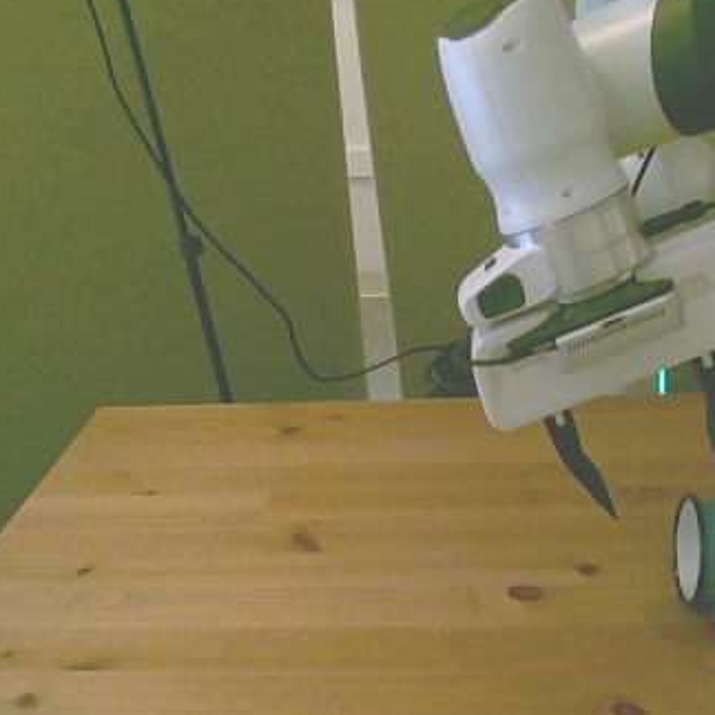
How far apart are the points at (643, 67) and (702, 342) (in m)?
0.176
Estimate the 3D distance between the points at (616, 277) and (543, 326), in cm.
5.7
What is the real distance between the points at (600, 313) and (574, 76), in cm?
14.7
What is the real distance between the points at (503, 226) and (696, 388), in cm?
17.5
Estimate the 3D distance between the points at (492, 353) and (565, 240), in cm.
9.2
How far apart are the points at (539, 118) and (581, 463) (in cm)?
23.8
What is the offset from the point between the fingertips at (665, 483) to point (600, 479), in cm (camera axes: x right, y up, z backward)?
-5.0, 0.4, 1.5
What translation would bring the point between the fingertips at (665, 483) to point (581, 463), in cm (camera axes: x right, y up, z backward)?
-6.5, 1.5, 2.0
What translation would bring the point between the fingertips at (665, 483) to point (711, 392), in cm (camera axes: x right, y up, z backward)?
2.4, 6.4, 4.0
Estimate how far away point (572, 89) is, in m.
0.502
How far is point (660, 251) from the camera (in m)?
0.560
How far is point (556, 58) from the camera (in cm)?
49.4
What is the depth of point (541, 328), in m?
0.576
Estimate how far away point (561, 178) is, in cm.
51.7
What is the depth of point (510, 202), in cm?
53.5
